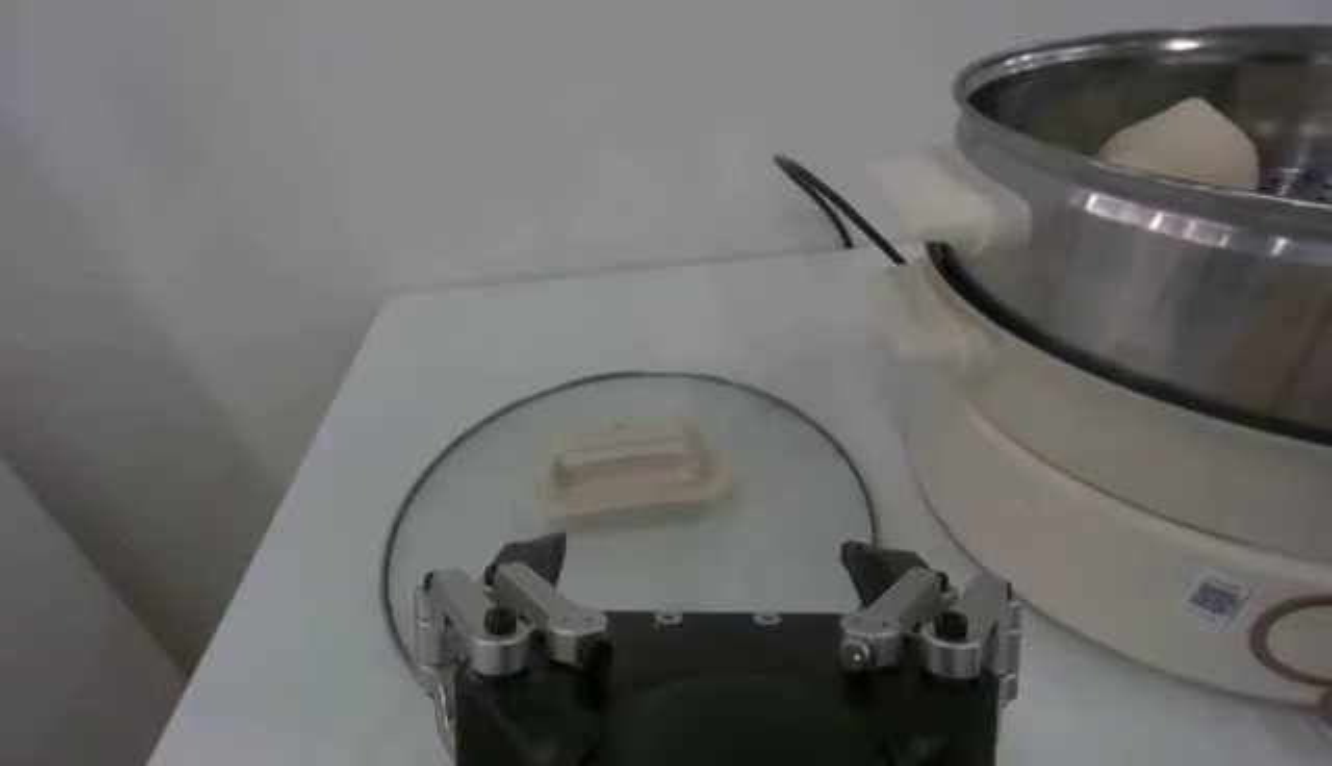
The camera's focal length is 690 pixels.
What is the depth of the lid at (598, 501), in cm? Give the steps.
True size ≈ 27.2 cm
Edge pixels: (403, 517), (862, 481)
Apparent size = √((862 - 403)² + (517 - 481)²) = 460 px
Depth = focal length × true size / apparent size = 690 × 27.2 / 460 = 40.8 cm
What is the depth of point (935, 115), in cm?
58.9
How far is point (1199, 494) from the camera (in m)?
0.249
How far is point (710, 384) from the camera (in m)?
0.486
